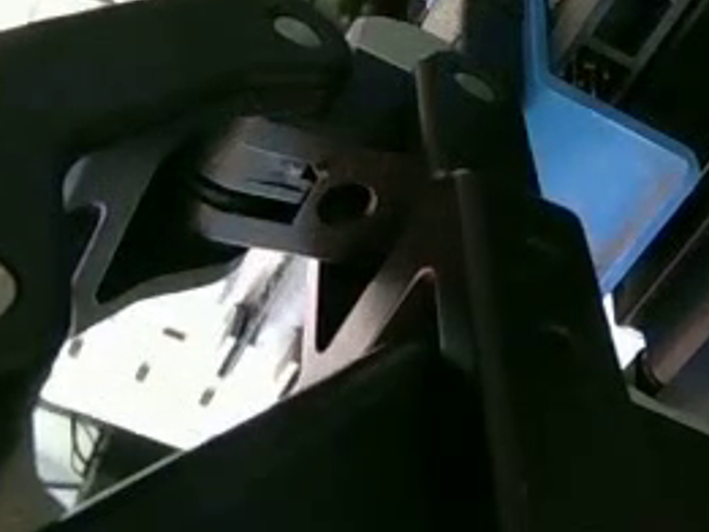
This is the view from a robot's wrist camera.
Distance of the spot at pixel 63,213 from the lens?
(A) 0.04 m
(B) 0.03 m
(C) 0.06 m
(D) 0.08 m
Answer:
(D)
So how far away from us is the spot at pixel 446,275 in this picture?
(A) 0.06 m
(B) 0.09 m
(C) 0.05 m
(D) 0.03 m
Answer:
(B)
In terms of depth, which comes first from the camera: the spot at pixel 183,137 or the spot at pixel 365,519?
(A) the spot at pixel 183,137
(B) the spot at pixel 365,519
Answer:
(B)
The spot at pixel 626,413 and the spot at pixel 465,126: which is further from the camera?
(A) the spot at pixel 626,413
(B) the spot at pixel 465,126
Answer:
(B)
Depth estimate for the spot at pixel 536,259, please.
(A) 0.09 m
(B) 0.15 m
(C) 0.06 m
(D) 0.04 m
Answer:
(A)
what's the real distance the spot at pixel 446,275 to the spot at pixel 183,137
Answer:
0.03 m
